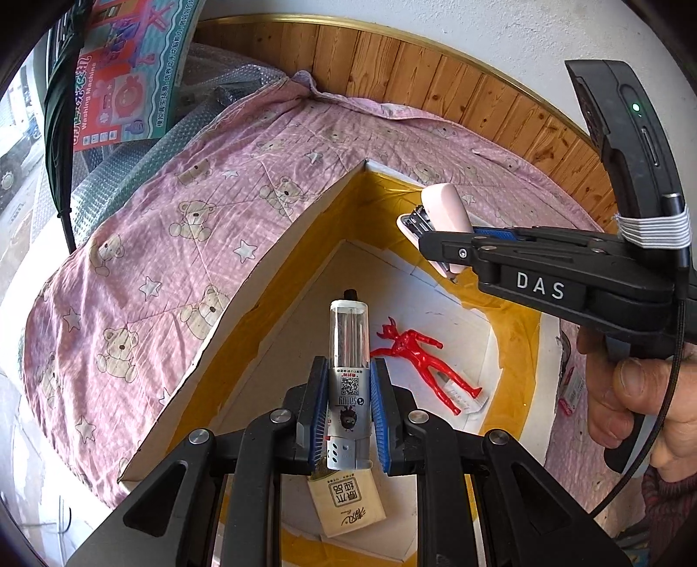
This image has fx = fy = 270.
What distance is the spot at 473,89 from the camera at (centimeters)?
Depth: 41 cm.

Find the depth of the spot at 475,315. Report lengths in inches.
Its depth is about 12 in.

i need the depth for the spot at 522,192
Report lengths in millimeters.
I'd estimate 504 mm.

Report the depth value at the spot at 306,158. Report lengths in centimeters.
Roughly 36 cm.

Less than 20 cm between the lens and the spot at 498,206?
no

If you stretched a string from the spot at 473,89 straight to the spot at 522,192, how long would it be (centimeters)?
27 cm

